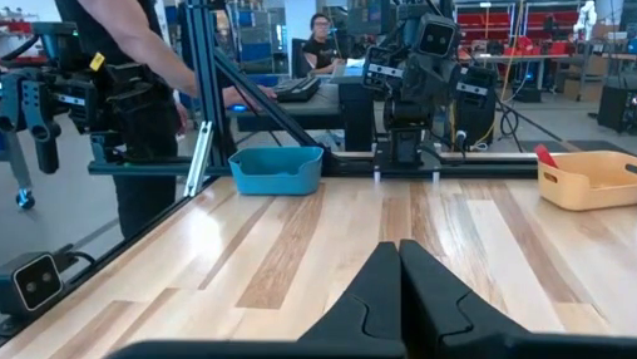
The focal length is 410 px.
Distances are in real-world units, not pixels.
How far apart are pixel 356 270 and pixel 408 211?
0.179 metres

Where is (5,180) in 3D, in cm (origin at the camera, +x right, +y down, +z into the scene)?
(-265.5, 1.0, 366.9)

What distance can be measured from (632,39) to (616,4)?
0.438 m

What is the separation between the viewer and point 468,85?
22.28 inches

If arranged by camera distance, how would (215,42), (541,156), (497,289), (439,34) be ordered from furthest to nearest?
(215,42) → (541,156) → (439,34) → (497,289)

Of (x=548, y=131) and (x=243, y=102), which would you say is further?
(x=548, y=131)

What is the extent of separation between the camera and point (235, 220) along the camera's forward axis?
0.610 m

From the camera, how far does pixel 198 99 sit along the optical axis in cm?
77.8

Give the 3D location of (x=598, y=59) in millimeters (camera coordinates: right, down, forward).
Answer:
(3369, -1445, 4608)

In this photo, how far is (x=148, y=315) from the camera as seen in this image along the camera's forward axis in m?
0.406

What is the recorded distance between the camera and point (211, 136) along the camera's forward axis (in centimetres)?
77.7

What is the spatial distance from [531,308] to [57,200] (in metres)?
3.485

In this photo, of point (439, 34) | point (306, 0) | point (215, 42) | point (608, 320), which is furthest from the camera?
point (306, 0)

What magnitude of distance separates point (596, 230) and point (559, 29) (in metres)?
5.030

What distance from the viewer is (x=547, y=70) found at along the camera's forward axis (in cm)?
490.2

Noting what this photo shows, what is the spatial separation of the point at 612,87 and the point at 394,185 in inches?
200.71

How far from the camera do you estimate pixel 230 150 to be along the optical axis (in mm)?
806

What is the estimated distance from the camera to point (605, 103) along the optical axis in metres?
4.586

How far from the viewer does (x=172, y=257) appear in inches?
20.22

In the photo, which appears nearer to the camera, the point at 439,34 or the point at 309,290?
the point at 309,290

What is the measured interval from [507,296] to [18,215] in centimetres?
335.4

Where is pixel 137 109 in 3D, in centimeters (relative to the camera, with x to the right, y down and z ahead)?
(-34.7, -13.4, 81.7)

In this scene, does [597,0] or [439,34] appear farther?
[597,0]
